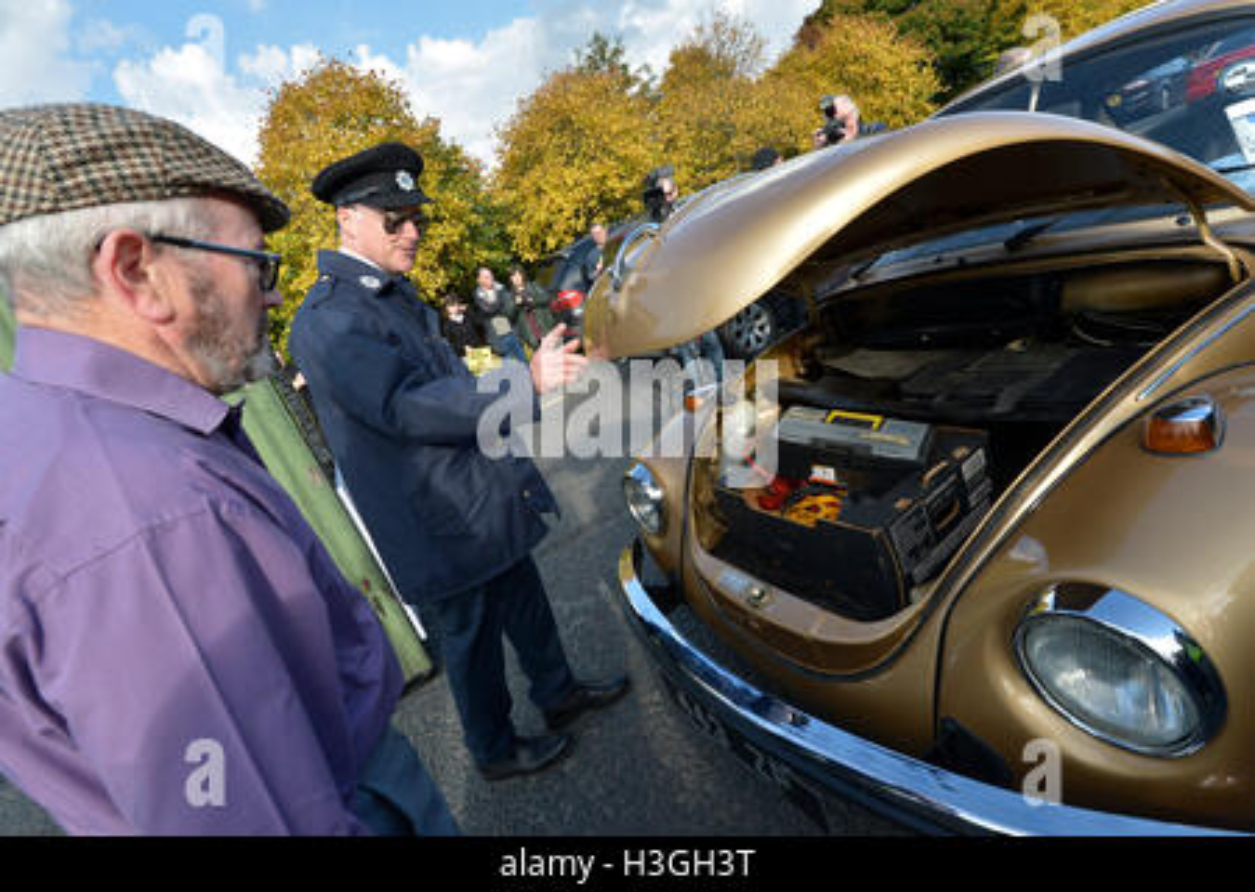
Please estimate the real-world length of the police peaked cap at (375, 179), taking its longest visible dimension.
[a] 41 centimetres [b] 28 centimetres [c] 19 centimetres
b
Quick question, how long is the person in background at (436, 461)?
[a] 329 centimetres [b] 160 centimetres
b
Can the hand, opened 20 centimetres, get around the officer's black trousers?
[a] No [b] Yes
a
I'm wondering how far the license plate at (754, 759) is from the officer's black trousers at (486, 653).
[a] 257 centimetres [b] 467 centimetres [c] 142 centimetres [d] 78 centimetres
d
